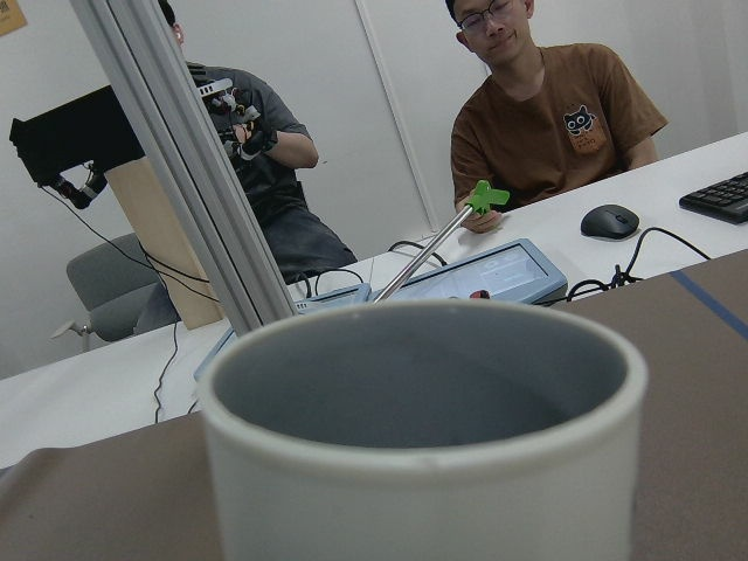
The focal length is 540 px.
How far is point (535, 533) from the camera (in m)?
0.077
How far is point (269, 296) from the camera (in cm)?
53.6
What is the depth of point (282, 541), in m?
0.083
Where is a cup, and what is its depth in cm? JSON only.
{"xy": [427, 429], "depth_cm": 14.4}
